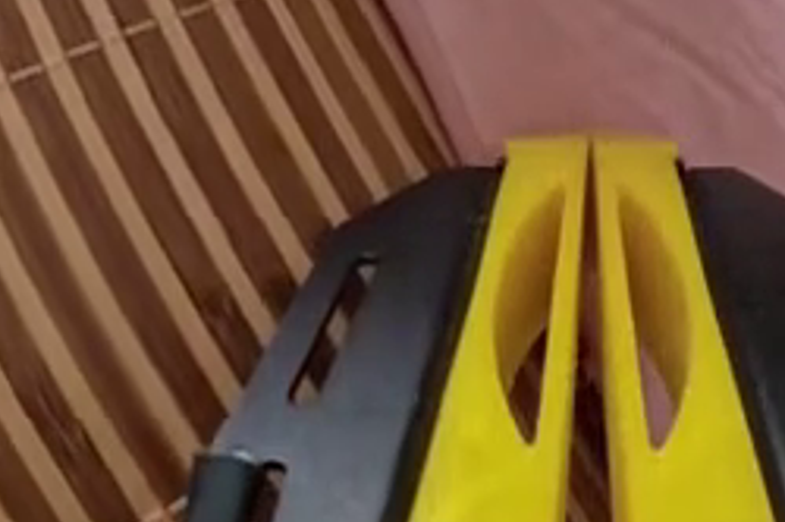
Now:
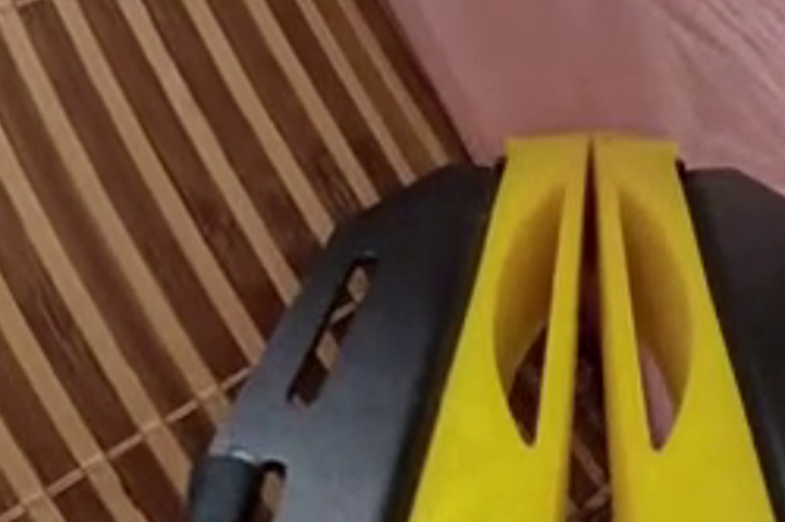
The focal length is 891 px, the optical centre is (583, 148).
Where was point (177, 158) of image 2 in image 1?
[180, 240]
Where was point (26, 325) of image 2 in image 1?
[28, 415]
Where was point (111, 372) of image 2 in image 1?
[113, 464]
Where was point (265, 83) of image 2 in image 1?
[271, 158]
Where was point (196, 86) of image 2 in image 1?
[199, 163]
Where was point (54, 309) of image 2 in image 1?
[57, 399]
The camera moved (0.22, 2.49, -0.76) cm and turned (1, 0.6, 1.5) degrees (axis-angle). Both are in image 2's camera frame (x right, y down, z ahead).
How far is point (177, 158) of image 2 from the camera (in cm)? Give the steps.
Match in image 1: (180, 240)
Lens distortion: too large to triangulate
Estimated depth ~ 20.4 cm
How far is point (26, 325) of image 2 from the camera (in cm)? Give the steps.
Match in image 1: (28, 415)
Lens distortion: too large to triangulate
Estimated depth ~ 17.2 cm
